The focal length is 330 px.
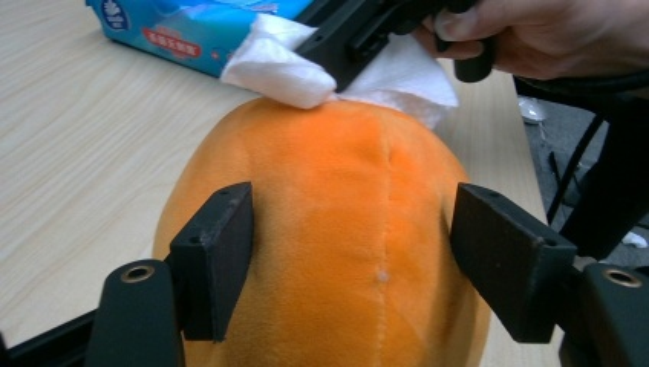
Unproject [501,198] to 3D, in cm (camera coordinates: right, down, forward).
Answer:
(4.5, 0.4, 8.4)

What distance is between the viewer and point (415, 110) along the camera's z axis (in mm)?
139

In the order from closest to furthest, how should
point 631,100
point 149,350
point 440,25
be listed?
1. point 149,350
2. point 440,25
3. point 631,100

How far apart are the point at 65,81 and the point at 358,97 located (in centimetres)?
27.2

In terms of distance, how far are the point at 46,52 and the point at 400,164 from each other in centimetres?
35.1

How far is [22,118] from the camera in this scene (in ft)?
0.776

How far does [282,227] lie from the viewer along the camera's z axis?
85 mm

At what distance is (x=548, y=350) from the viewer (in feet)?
0.535

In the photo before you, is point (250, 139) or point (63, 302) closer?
point (250, 139)

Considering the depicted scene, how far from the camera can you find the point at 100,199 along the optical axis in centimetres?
19.7

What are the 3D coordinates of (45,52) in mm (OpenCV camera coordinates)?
(-251, -118, 296)

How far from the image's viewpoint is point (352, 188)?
0.332 feet

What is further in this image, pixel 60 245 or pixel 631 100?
pixel 631 100

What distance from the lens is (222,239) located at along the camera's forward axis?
69 mm

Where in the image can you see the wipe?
(276, 64)

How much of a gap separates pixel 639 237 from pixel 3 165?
1.452m

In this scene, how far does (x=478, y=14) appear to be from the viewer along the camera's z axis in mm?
140
